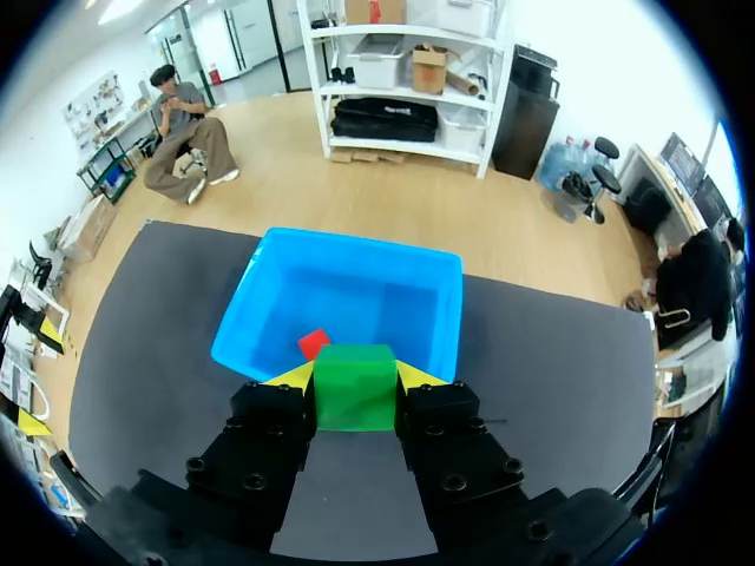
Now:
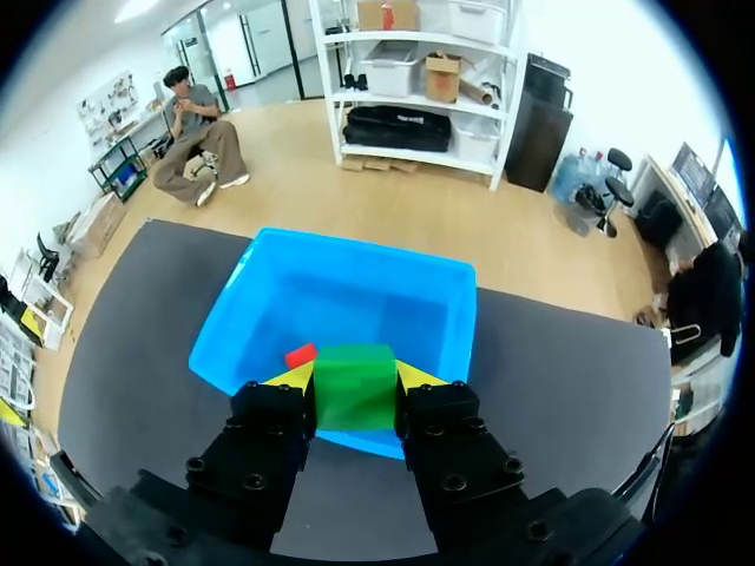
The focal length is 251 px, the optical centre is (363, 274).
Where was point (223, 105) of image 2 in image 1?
[209, 100]
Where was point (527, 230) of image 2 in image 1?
[515, 217]
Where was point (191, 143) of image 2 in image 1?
[180, 141]
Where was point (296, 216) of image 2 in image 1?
[287, 209]
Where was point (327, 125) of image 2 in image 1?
[314, 118]
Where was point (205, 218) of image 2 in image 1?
[197, 215]
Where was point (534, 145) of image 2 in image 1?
[521, 134]
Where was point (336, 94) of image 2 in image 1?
[323, 88]
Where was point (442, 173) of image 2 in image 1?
[430, 163]
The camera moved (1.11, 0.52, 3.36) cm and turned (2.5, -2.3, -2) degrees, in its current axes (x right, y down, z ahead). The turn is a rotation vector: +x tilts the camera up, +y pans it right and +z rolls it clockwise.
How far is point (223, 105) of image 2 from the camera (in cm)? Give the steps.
Match in image 1: (209, 100)
Lens distortion: too large to triangulate
Estimated depth ≈ 270.1 cm
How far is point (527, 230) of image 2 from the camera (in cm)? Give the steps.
Match in image 1: (515, 217)
Lens distortion: too large to triangulate
Estimated depth ≈ 124.8 cm
